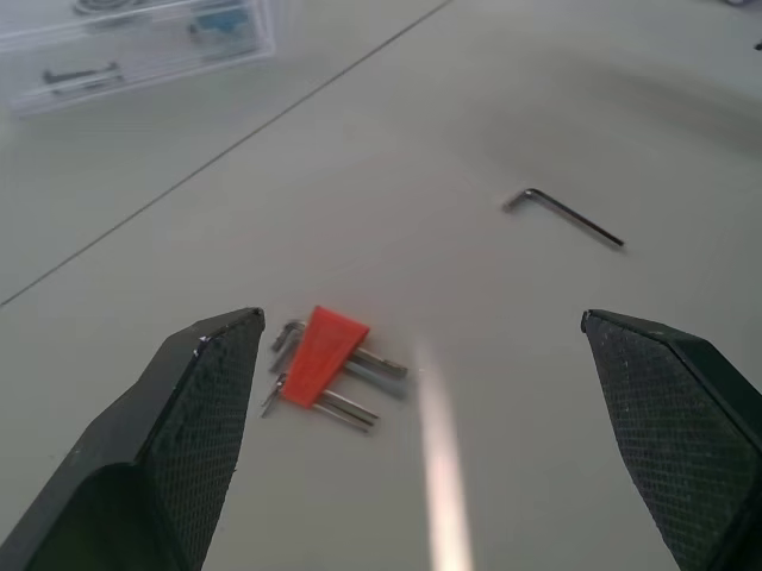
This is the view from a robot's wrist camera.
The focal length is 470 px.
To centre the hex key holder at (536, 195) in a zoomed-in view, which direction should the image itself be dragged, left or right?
Left.
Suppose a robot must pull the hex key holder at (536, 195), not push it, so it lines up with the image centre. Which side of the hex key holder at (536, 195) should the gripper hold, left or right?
Left.
